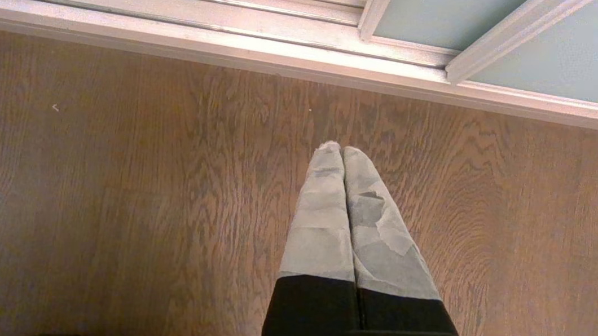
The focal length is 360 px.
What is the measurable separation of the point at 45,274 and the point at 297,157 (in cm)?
43.2

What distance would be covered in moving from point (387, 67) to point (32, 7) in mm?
507

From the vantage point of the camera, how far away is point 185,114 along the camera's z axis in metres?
0.58

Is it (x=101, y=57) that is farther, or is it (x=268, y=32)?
(x=101, y=57)

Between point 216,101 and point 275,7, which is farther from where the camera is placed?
point 216,101

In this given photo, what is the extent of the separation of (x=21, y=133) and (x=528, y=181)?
2.686 feet

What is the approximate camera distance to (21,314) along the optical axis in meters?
0.56

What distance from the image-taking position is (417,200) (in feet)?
1.92

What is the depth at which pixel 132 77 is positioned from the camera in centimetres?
58.0

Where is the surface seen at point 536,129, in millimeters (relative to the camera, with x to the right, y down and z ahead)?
(398, -64, 597)

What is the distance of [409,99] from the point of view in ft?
1.93

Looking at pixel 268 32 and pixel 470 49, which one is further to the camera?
pixel 268 32

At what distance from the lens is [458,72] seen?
483 mm

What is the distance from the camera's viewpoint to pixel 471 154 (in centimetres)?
59.2

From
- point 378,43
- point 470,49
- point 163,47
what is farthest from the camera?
point 163,47

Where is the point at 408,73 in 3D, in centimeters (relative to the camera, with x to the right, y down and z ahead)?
(15.9, -13.8, 52.6)

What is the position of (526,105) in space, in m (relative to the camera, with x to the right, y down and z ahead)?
(0.344, -0.094, 0.541)

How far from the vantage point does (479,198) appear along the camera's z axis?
1.938 ft

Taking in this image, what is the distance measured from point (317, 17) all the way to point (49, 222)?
1.691ft

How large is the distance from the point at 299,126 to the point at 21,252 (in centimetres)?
47.5

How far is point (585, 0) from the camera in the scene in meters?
0.28

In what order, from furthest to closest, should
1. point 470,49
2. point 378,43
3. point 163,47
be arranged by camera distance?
point 163,47 → point 378,43 → point 470,49

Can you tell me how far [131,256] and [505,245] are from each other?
60.5 centimetres
